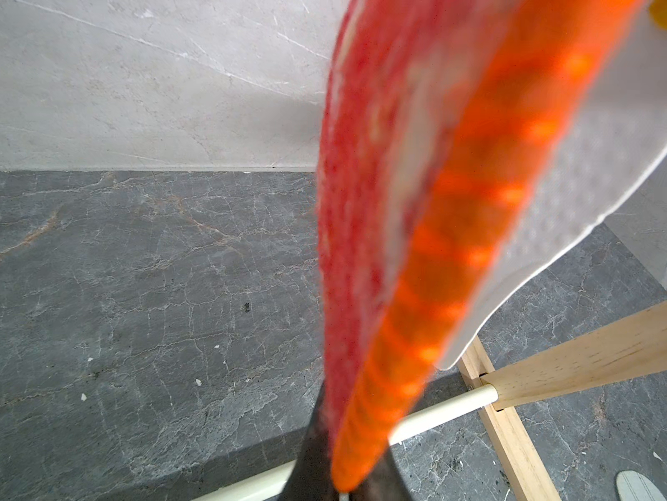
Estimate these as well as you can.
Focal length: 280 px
**Question:** How far away from the viewer does pixel (42,481) sit? Give it in centimetres. No need to be exact. Just the number.
**Answer:** 18

**Question:** How much extra distance from the camera does pixel (289,59) have compared with pixel (482,483)? Give it in centimetres. No need to be exact. Just the number.
**Answer:** 8

**Question:** If you measured straight from pixel (240,85) to pixel (289,423) with a ruler, what would you get? Give it in centimetres. No need to be exact. Just the number.
**Answer:** 31

**Question:** What's the depth to pixel (240,85)? Give it in centimetres. No need to be exact. Just the number.
**Answer:** 31

